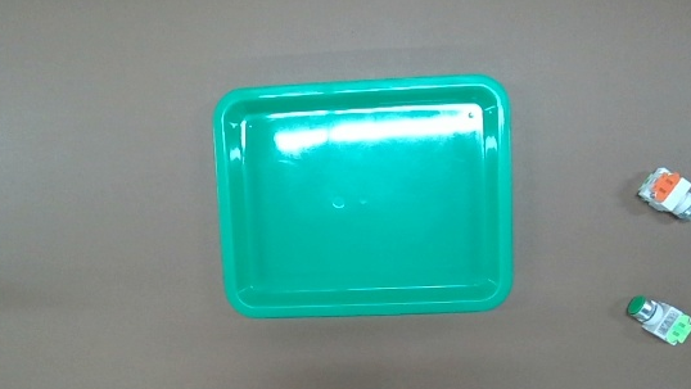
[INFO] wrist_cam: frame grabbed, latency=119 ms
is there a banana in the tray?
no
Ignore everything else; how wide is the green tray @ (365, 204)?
Roughly 332 mm
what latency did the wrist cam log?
119 ms
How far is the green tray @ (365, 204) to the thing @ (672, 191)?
Roughly 342 mm
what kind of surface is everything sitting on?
It's a plain, flat brownish-grey surface.
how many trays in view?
just one
